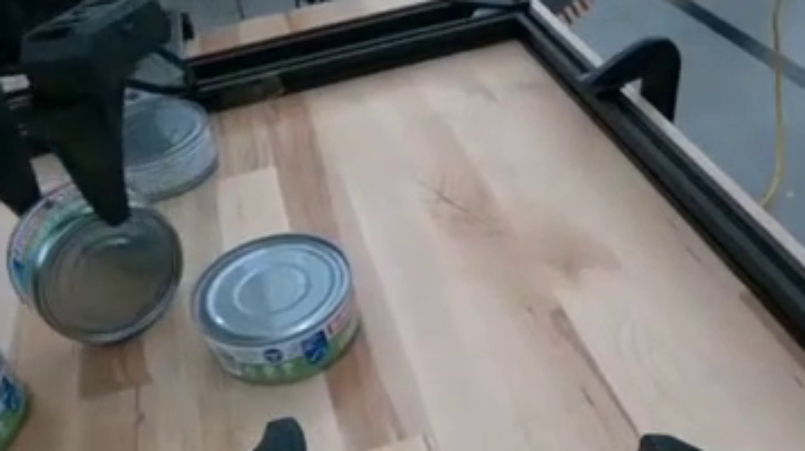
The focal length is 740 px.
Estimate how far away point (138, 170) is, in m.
0.503
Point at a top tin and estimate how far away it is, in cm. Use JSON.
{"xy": [273, 287], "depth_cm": 38.6}
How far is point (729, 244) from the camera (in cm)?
39.7
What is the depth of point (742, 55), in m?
2.278
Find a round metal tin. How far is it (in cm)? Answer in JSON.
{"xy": [93, 271], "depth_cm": 38.8}
